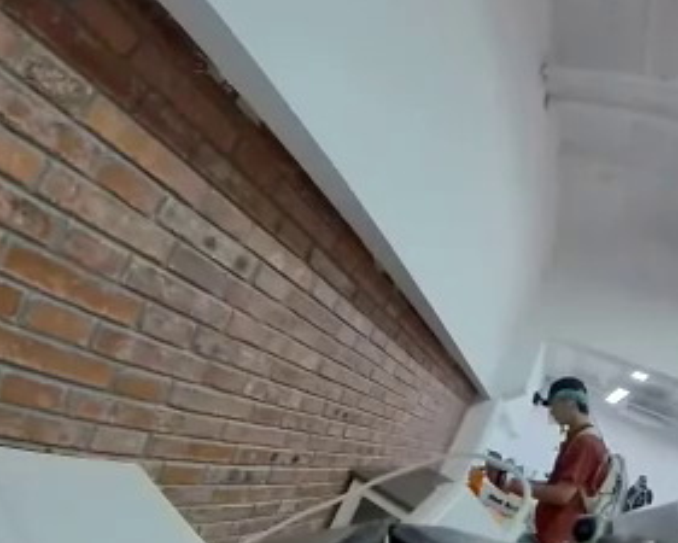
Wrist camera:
[request] Estimate depth: the spot at <577, 119>. Measure in feet.
[reply] 6.7
[request] Based on this photo, what's the distance between the spot at <440, 428> and the spot at <462, 353> (feet)?
[reply] 2.7
[request] How much greater is the camera distance to the spot at <633, 360> than to the spot at <462, 353> (feet)?
[reply] 2.5
[request] Please tell me the depth of the spot at <380, 85> as seen from the camera. Measure in feet.
[reply] 2.5
